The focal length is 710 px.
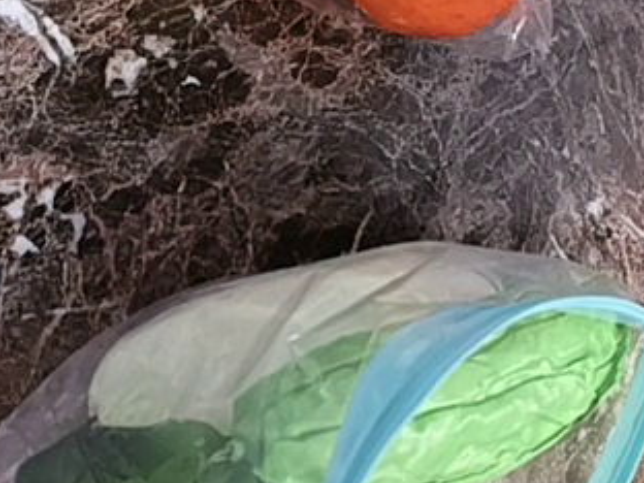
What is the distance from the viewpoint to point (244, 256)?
0.736 ft

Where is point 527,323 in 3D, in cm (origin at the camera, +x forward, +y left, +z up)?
(14.8, -4.4, -1.8)

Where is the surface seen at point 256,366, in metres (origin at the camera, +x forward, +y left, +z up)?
(0.135, 0.013, -0.024)

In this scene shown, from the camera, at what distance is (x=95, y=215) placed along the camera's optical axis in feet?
0.659

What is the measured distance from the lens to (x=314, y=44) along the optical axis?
0.250 m

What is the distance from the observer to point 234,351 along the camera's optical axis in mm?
140

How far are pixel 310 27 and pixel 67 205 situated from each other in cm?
11.1

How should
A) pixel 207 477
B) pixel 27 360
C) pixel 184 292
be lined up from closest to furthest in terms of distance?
pixel 207 477
pixel 27 360
pixel 184 292

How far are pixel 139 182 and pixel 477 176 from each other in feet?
0.458

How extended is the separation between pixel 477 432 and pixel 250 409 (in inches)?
1.88

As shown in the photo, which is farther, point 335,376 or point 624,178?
point 624,178

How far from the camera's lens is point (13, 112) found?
0.191 metres

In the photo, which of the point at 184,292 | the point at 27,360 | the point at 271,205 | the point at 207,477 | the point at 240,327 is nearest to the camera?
the point at 207,477

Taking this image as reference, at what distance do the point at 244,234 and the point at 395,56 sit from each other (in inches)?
3.85

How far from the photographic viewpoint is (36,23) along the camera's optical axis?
19.7cm

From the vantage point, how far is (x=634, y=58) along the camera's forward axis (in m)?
0.363

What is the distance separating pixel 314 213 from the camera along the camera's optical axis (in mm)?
240

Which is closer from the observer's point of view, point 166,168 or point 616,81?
point 166,168

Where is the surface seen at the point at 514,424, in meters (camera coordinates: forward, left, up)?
(0.147, -0.042, -0.040)

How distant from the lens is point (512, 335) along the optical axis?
0.476 feet

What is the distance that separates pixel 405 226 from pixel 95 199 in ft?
0.372

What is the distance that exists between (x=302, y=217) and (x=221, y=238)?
0.100ft
